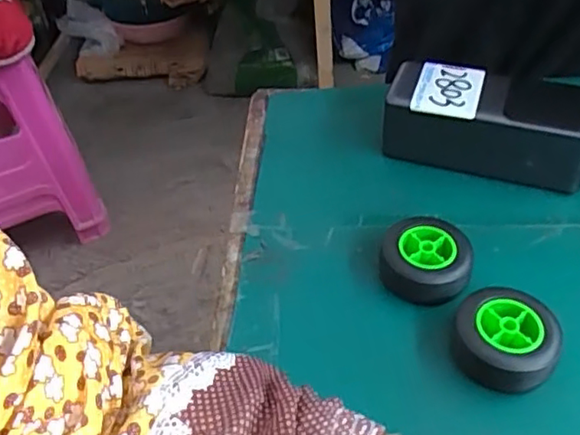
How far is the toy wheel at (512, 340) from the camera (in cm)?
29.9
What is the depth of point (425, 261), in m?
0.325
